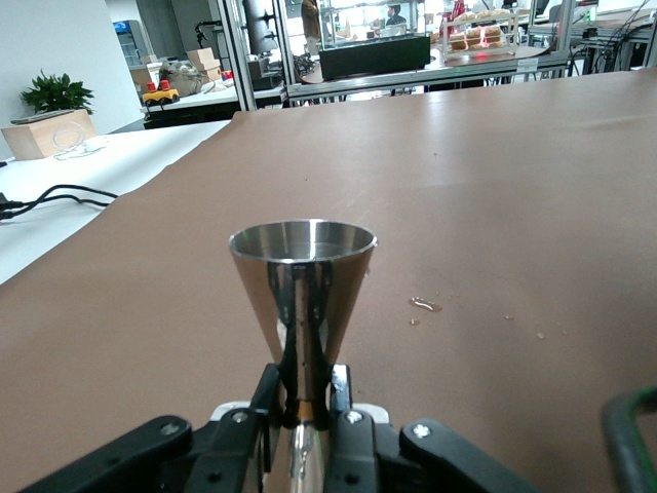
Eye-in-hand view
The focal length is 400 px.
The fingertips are 7.4 centimetres off the table.
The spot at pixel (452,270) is 0.0 centimetres above the table.
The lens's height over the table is 20.6 centimetres.
